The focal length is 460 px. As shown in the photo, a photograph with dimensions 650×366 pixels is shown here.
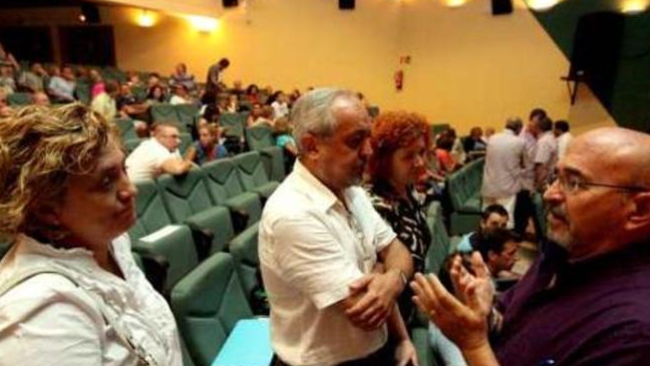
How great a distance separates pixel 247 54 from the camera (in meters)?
11.6

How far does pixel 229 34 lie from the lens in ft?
38.2

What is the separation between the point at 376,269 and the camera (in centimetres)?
138

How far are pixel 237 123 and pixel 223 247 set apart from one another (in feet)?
16.6

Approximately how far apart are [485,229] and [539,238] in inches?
91.4

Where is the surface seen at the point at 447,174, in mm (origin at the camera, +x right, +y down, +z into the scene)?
(1549, -109, 5862)

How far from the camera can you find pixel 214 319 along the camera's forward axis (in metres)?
1.79

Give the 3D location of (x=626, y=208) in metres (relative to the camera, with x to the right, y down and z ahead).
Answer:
(0.61, 0.05, 0.94)

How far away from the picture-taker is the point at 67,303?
679 millimetres

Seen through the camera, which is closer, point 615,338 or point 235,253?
point 615,338

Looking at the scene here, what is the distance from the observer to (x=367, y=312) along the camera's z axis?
3.67ft

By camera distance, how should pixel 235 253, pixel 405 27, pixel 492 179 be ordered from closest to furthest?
pixel 235 253, pixel 492 179, pixel 405 27

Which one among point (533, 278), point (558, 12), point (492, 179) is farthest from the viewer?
point (558, 12)

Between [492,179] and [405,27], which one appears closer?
[492,179]

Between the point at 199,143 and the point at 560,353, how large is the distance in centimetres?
484

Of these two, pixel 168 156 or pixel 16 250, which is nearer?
pixel 16 250

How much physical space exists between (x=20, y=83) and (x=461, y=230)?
707 cm

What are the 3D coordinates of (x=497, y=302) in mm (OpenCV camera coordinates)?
(523, 363, 1384)

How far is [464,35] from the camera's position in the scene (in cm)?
1009

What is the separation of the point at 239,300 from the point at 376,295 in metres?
1.06

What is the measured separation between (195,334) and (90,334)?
102 cm

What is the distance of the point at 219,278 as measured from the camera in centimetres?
188

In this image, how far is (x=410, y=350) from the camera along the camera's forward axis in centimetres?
147
